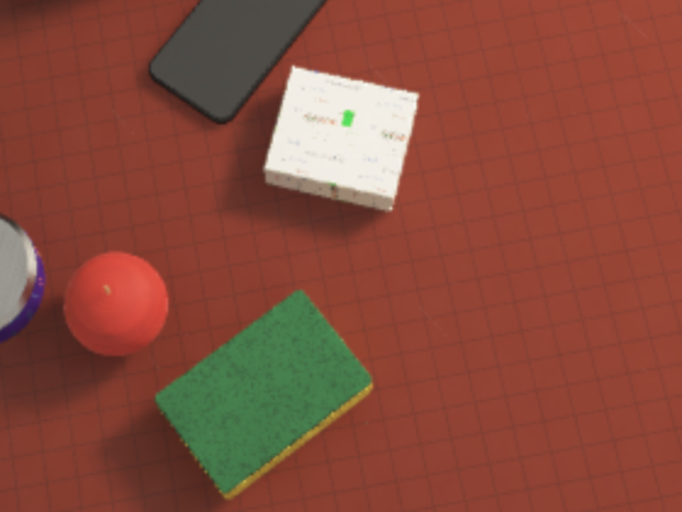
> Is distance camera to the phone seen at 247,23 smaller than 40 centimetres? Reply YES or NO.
NO
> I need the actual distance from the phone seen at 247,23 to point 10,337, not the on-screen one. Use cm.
26.1 centimetres
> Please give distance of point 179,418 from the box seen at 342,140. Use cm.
20.4 centimetres
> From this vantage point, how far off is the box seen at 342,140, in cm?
91.6 centimetres
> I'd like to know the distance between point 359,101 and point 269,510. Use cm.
26.4 centimetres
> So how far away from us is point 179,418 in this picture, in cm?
86.1 centimetres
